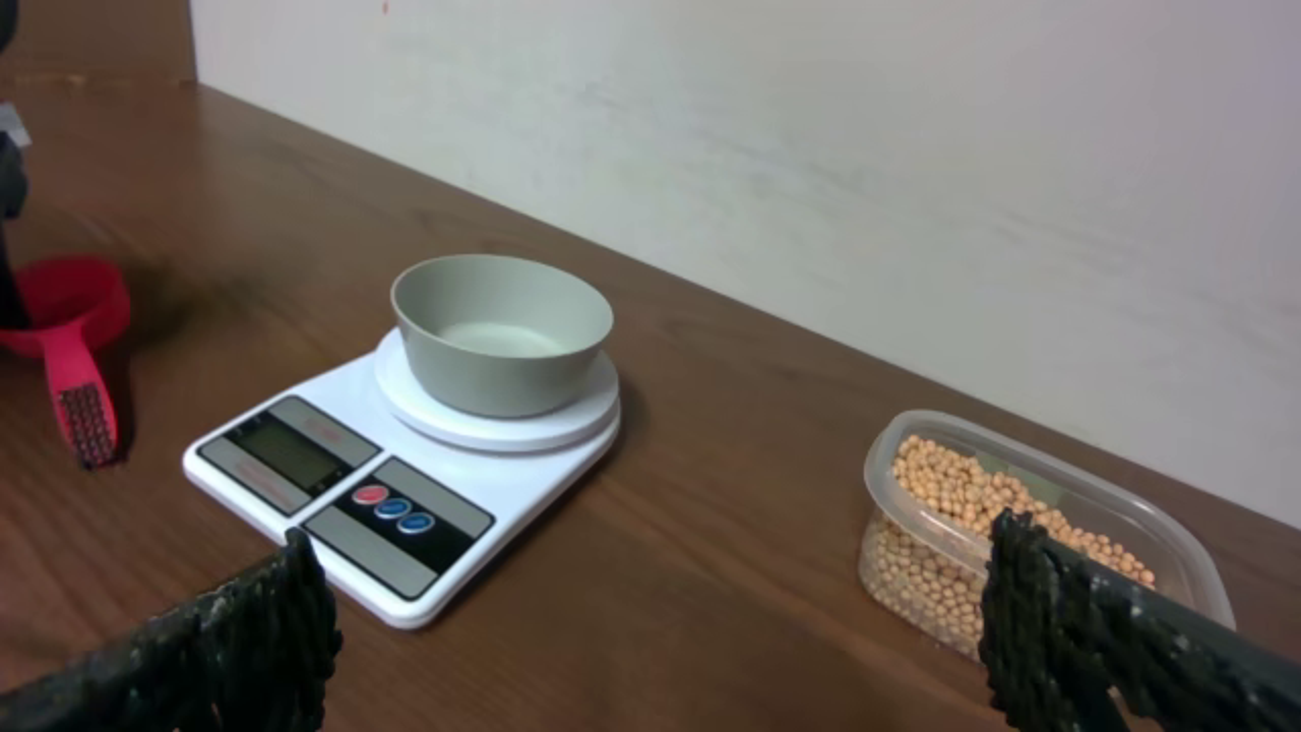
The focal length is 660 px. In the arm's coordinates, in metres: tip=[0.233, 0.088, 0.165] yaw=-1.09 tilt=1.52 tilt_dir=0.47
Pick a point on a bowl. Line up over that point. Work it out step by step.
Bowl: at (503, 322)
Where the gripper would land: below the image
Error right in the image ≈ -0.069 m
Error up in the image ≈ 0.312 m
Image right, in the arm's axes = (cos(yaw), sin(yaw)) = (cos(-1.09), sin(-1.09)) = (0.462, -0.887)
Image up, in the arm's axes = (-sin(yaw), cos(yaw)) = (0.887, 0.462)
Move = error right * image right + error up * image up = -0.069 * (0.462, -0.887) + 0.312 * (0.887, 0.462) = (0.245, 0.205) m
Goal = tip + move = (0.233, 0.088) + (0.245, 0.205) = (0.478, 0.293) m
Length of the move = sqrt(0.245^2 + 0.205^2) = 0.319 m
Lined up already (within 0.02 m)? 0.319 >= 0.02, so no
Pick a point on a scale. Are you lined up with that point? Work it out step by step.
Scale: at (413, 480)
Where the gripper would land: below the image
Error right in the image ≈ -0.086 m
Error up in the image ≈ 0.190 m
Image right, in the arm's axes = (cos(yaw), sin(yaw)) = (cos(-1.09), sin(-1.09)) = (0.462, -0.887)
Image up, in the arm's axes = (-sin(yaw), cos(yaw)) = (0.887, 0.462)
Move = error right * image right + error up * image up = -0.086 * (0.462, -0.887) + 0.190 * (0.887, 0.462) = (0.129, 0.164) m
Goal = tip + move = (0.233, 0.088) + (0.129, 0.164) = (0.362, 0.252) m
Length of the move = sqrt(0.129^2 + 0.164^2) = 0.209 m
Lined up (within 0.02 m)? 0.209 >= 0.02, so no
